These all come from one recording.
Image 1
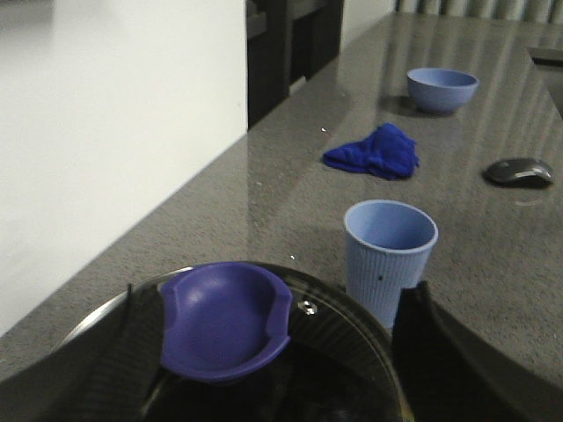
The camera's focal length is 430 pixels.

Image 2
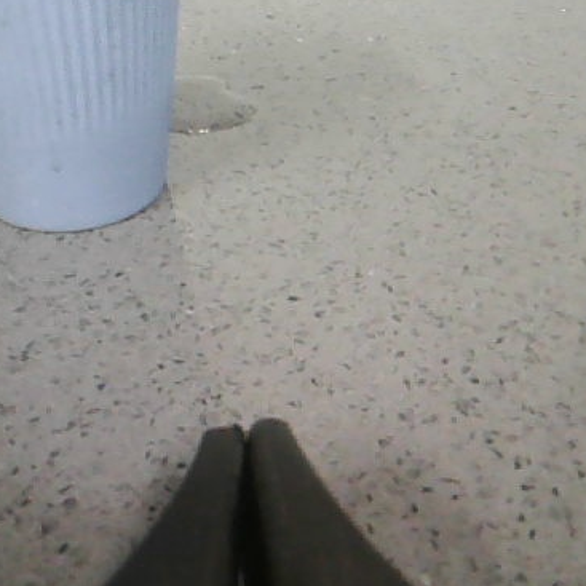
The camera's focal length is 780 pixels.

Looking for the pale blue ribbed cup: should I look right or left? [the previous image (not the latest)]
right
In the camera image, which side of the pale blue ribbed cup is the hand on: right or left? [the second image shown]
right
